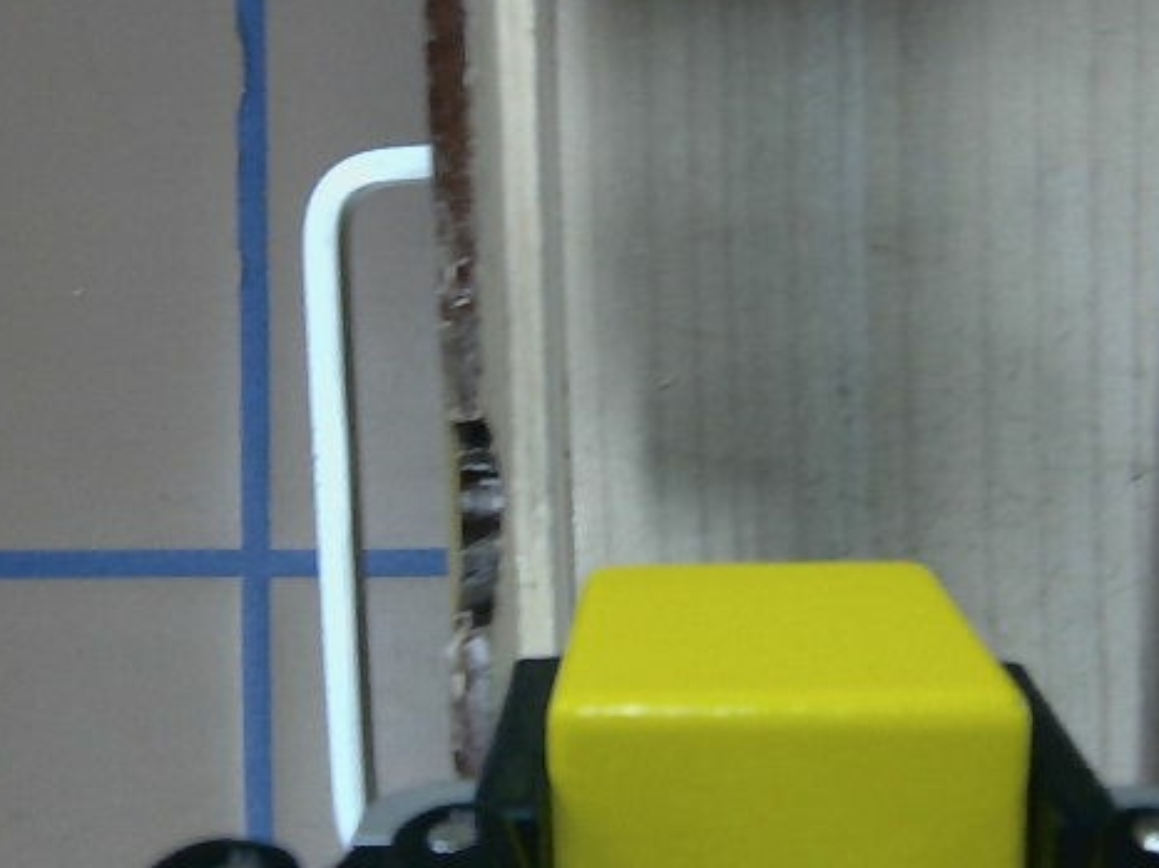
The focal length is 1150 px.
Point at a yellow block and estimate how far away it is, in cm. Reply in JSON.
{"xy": [789, 747], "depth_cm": 12.0}
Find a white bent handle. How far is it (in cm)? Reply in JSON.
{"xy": [391, 165], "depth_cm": 39.7}
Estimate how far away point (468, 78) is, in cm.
21.9
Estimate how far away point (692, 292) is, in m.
0.292
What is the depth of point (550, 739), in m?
0.122
